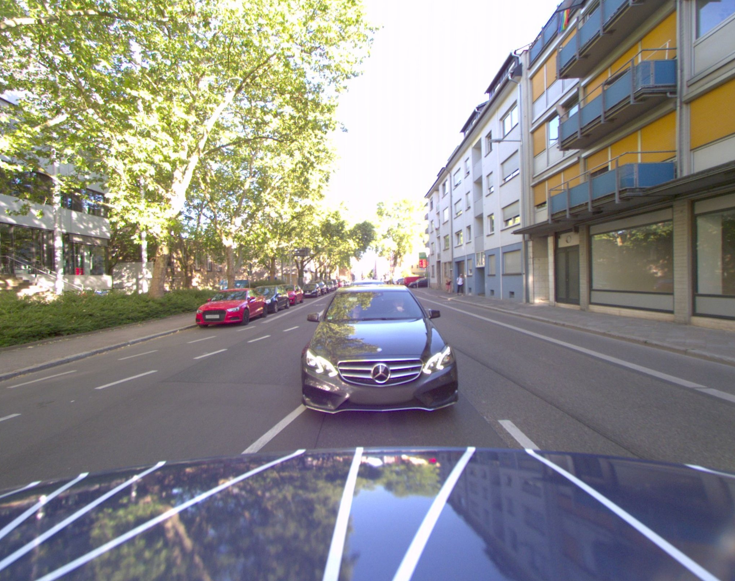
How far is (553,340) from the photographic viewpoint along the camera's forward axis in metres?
9.06

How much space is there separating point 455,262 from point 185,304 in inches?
946

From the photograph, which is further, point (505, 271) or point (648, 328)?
point (505, 271)

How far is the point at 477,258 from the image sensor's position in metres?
26.1

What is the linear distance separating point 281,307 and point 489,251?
1455 centimetres

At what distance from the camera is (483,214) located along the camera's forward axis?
80.5 ft

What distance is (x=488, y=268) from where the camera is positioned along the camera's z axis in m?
23.5

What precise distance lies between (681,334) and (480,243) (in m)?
17.1

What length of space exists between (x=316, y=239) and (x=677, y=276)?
35.7 metres

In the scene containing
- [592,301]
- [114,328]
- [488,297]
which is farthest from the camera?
[488,297]

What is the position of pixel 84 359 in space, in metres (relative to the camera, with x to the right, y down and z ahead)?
(-6.71, 1.63, 7.71)

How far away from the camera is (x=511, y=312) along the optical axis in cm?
1510

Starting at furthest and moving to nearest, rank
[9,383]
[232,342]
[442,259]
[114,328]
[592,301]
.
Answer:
[442,259]
[592,301]
[114,328]
[232,342]
[9,383]

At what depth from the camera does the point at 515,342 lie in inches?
346

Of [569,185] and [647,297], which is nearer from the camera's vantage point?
[647,297]

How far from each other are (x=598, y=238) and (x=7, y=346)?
61.1ft

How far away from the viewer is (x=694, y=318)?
9.03 meters

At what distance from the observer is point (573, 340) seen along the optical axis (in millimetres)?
9132

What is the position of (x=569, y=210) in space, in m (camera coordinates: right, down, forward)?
(7.07, -2.79, 11.66)

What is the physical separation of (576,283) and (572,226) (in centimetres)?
238

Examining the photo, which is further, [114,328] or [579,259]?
[579,259]

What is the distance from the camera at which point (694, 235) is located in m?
8.89

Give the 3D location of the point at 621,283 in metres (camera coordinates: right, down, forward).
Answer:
(9.80, -0.30, 13.00)
